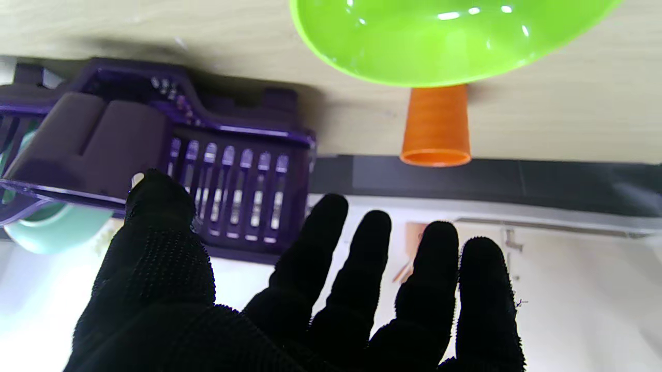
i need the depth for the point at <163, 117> ~0.284 m
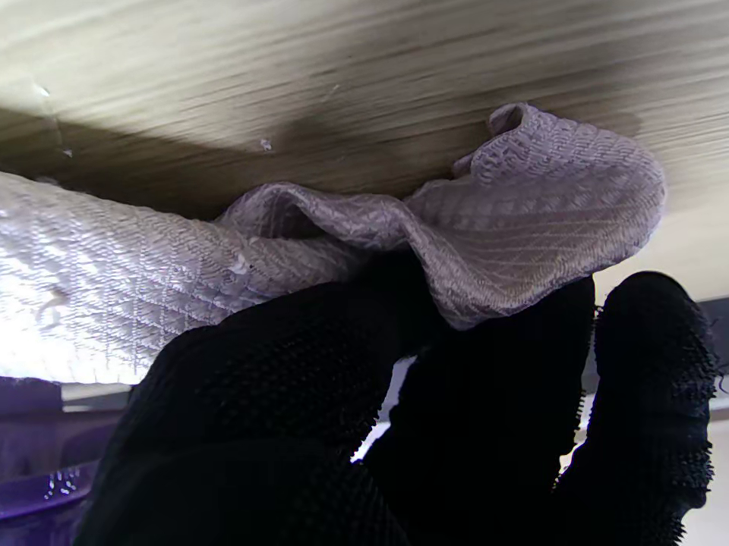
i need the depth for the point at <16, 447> ~0.167 m
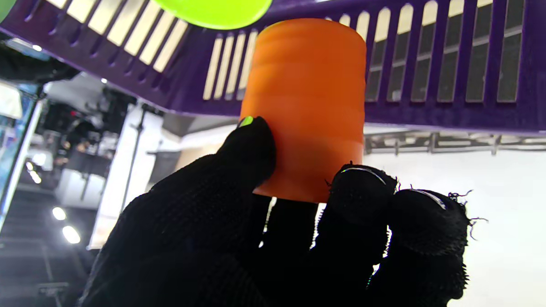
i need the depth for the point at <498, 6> ~0.219 m
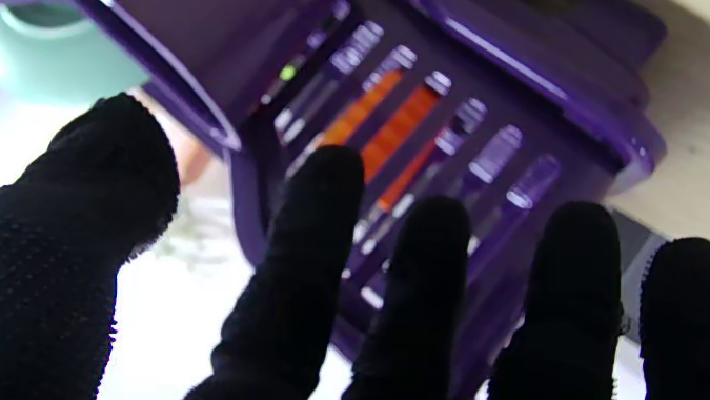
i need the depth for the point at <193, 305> ~0.809 m
